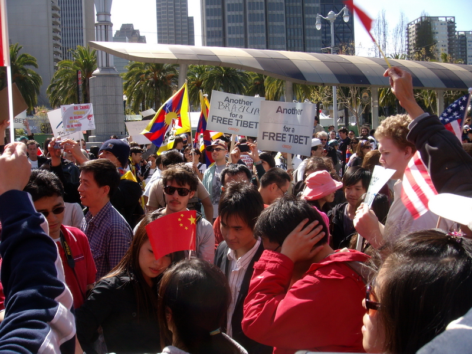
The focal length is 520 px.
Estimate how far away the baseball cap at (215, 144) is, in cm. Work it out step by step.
Edge pixels: (205, 148), (226, 146)
Actual span ≈ 24.2 cm
Span in pixels = √((226 - 205)² + (148 - 146)²) = 21 px
Depth = focal length · actual span / span in pixels = 520 · 24.2 / 21 = 599.2 cm
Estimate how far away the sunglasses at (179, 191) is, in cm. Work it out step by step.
Edge pixels: (163, 188), (190, 191)
Actual span ≈ 15.0 cm
Span in pixels = √((190 - 163)² + (191 - 188)²) = 27 px
Depth = focal length · actual span / span in pixels = 520 · 15.0 / 27 = 288.9 cm
